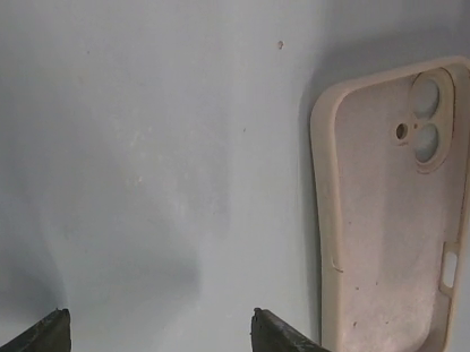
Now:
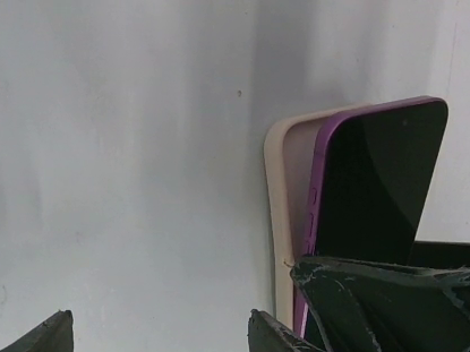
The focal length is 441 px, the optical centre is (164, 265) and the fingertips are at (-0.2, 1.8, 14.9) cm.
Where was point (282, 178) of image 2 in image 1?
[334, 159]
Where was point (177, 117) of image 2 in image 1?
[196, 78]
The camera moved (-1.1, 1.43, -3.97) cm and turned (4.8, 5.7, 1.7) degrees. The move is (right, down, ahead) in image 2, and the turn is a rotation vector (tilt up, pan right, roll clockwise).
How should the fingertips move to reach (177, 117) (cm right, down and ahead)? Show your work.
Match in image 1: (196, 78)
Lens distortion: small
With the camera's turn undone = (196, 78) rotated by (-4.8, -5.7, -1.7) degrees = (147, 120)
Disparity in x = 147 - 177 = -30 px
Pixels from centre = 147 - 164 = -17 px
Depth = (focal length * move right - pixels from centre * move ahead) / disparity = (441 * (-1.1) - (-17) * (-3.97)) / (-30) = (-485.1 - 67.49) / (-30) = -552.59 / (-30) = 18.4 cm
Right of the camera = (x - centre x) * depth / focal length = (177 - 164) * 18.4 / 441 = 0.5 cm
Down from the camera = (y - centre y) * depth / focal length = (117 - 265) * 18.4 / 441 = -6.2 cm
From the fingertips = (right, down, depth) - fingertips = (0.5, -6.2, 18.4) - (-0.2, 1.8, 14.9) = (0.7, -8.0, 3.5) cm
Is that point where the fingertips would close? no
